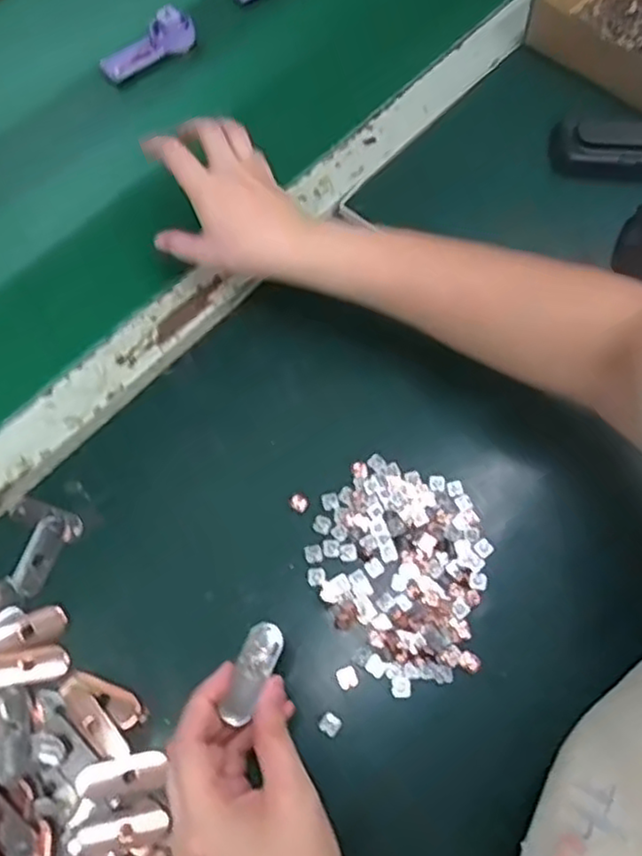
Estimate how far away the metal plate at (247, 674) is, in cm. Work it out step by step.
Edge pixels: (273, 623), (227, 725)
Real size ≈ 5.8 cm
Size in the image = √((273 − 227)² + (725 − 623)²) = 112 px
Focal length ≈ 710 px
Depth = focal length × real size ÷ size in the image = 710 × 5.8 ÷ 112 = 36.8 cm
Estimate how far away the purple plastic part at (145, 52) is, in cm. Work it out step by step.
Edge pixels: (112, 84), (189, 17)
Real size ≈ 9.5 cm
Size in the image = √((189 − 112)² + (84 − 17)²) = 102 px
Depth = focal length × real size ÷ size in the image = 710 × 9.5 ÷ 102 = 66.1 cm
